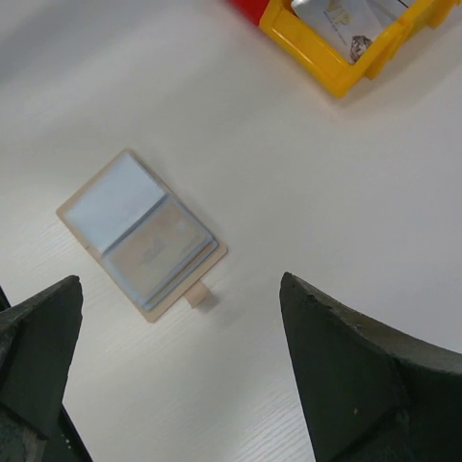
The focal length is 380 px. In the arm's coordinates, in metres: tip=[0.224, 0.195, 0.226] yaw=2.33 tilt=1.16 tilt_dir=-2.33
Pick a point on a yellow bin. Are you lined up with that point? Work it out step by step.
Yellow bin: pixel (280, 23)
Going straight down, the gripper lands at: (212, 319)
Offset right in the image ≈ 0.076 m
Offset up in the image ≈ 0.289 m
Image right, in the arm's axes = (cos(yaw), sin(yaw)) = (cos(2.33), sin(2.33)) = (-0.688, 0.725)
Image up, in the arm's axes = (-sin(yaw), cos(yaw)) = (-0.725, -0.688)
Move = offset right × image right + offset up × image up = 0.076 × (-0.688, 0.725) + 0.289 × (-0.725, -0.688) = (-0.262, -0.144) m
New position = tip + move = (0.224, 0.195) + (-0.262, -0.144) = (-0.038, 0.051) m
Length of the move = √((-0.262)² + (-0.144)²) = 0.299 m
Lined up (within 0.02 m)? 0.299 ≥ 0.02, so no
